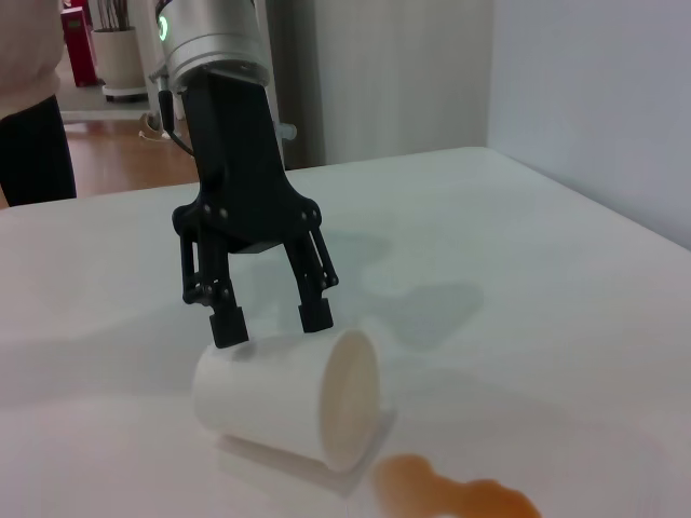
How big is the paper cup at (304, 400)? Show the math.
Real span ≈ 9.9 cm
Opposite edges: (193, 400), (379, 400)
Span in the image = 379 − 193 = 186 px
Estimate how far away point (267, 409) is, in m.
0.31
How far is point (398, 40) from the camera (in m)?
1.21
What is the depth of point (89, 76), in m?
3.14
